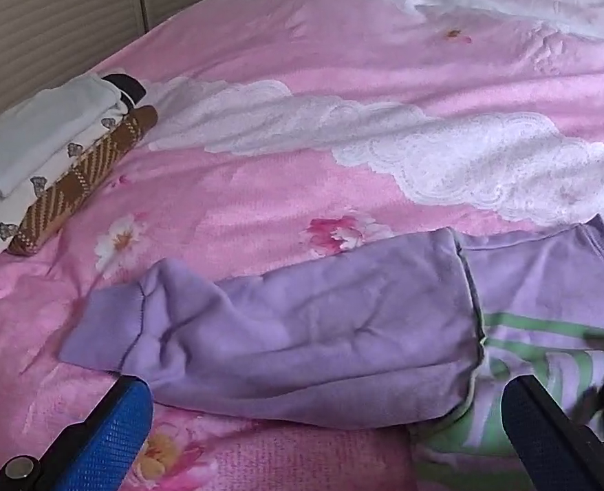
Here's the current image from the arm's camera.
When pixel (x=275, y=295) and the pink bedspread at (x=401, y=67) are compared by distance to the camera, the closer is pixel (x=275, y=295).
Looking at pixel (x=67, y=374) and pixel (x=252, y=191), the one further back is pixel (x=252, y=191).
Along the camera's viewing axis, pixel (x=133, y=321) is 258 millimetres out.
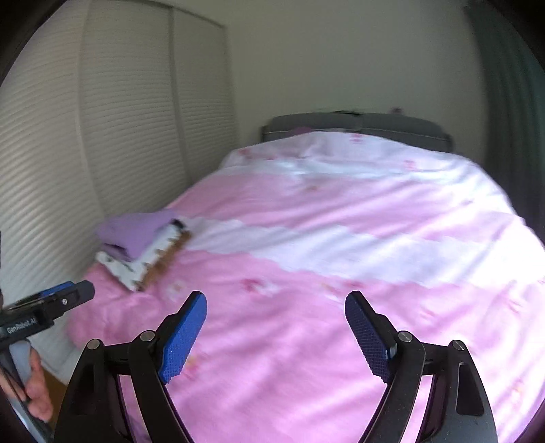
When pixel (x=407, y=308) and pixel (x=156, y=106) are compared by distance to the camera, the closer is pixel (x=407, y=308).
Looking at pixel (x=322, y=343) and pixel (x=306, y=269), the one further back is pixel (x=306, y=269).
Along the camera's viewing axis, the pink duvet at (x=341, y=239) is 467 millimetres out.
